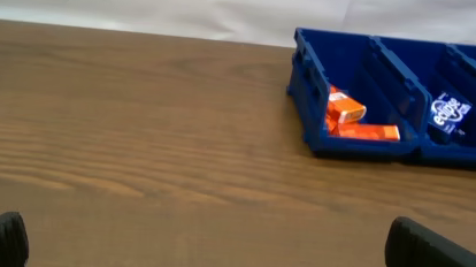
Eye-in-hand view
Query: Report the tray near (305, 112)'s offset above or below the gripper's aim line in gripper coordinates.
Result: Down: 4.7 inches
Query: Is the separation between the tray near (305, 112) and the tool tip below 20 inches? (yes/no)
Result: Yes
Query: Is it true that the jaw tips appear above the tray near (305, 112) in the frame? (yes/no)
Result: No
